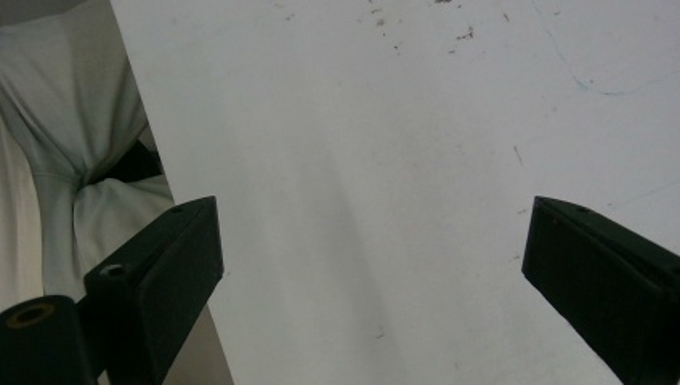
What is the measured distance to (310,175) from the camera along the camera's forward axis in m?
0.24

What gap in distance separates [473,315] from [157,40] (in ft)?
0.97

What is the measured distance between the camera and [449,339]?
0.744 feet

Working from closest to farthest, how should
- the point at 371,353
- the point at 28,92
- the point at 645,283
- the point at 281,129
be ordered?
1. the point at 645,283
2. the point at 371,353
3. the point at 281,129
4. the point at 28,92

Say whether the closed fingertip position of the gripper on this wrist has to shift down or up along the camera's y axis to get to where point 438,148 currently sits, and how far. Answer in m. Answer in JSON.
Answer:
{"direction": "up", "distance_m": 0.037}

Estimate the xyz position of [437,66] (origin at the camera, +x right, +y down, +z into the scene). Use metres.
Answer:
(0.072, -0.092, 0.255)

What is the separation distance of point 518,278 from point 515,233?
0.03m

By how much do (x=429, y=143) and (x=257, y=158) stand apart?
0.12 metres

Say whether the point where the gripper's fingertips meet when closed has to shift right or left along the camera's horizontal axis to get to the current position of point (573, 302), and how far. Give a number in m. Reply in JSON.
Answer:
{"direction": "right", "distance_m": 0.045}

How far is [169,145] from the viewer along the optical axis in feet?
0.81

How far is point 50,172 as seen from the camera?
37.4 centimetres

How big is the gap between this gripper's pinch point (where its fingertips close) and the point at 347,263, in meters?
0.13

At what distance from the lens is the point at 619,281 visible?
6.7cm

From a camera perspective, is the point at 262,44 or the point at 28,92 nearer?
the point at 262,44

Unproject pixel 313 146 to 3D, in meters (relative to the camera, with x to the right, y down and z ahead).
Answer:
(-0.018, -0.032, 0.246)

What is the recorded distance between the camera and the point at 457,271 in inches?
9.20

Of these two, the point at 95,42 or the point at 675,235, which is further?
the point at 95,42

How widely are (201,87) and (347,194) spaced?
13.2 centimetres

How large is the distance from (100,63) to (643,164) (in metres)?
0.52

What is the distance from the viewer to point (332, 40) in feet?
0.84

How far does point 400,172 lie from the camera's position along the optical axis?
244 mm

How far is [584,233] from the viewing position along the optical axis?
76 millimetres

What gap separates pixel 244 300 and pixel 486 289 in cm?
16.1

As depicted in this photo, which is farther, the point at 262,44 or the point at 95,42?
the point at 95,42

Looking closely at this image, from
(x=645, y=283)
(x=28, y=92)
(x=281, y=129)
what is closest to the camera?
(x=645, y=283)

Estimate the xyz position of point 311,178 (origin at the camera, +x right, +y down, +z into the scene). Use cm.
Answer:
(-1.9, -0.9, 24.3)

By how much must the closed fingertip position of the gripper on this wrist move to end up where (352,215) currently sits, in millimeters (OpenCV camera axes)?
(0, 10, 127)
